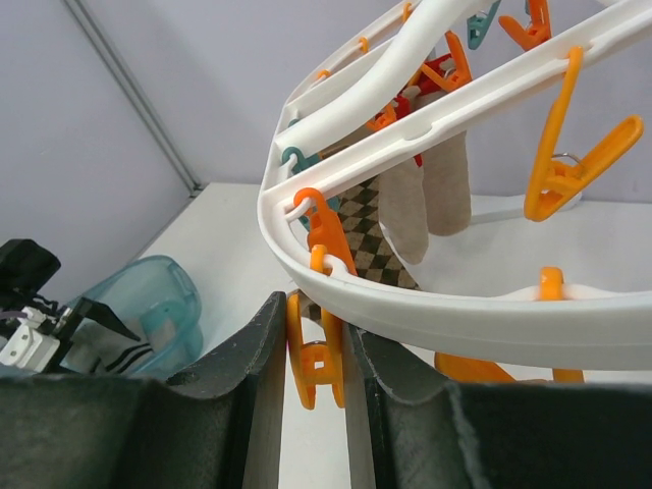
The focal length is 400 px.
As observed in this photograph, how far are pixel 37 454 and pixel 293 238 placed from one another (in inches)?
4.55

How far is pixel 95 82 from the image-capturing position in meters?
0.830

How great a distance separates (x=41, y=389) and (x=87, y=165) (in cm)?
96.5

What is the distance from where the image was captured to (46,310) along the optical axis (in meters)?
0.508

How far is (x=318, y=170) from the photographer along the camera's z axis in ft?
0.542

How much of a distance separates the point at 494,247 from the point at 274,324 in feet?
1.791

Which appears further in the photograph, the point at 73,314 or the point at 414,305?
the point at 73,314

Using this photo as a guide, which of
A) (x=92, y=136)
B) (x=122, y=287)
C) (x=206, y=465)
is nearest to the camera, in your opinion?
(x=206, y=465)

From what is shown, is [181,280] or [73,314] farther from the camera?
[181,280]

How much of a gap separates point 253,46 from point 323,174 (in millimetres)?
605

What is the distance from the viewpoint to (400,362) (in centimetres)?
8.6

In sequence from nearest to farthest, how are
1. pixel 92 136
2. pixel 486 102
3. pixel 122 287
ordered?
pixel 486 102, pixel 122 287, pixel 92 136

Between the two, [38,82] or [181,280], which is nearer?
[181,280]

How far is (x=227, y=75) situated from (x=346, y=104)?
0.612 meters

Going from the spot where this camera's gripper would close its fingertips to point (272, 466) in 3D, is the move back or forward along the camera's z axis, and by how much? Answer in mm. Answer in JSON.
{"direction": "back", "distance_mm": 50}

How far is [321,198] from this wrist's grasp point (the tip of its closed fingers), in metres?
0.043

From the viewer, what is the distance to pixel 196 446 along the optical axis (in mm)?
49

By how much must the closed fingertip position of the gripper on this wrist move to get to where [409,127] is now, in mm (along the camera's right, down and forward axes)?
(36, -67, 6)

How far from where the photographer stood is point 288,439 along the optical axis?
0.475 m

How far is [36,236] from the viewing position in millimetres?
785

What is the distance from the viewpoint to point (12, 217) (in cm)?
74.8

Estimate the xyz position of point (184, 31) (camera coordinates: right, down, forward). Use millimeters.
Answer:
(-253, -389, 709)

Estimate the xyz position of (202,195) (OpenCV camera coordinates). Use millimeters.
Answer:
(-304, -130, 981)

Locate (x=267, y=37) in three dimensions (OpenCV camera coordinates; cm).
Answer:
(-9.5, -34.2, 64.4)

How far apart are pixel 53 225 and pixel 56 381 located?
94.3 cm

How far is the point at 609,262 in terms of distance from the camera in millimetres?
511

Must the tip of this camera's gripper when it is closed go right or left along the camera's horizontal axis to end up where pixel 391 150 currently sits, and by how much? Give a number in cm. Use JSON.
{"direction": "right", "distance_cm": 3.0}
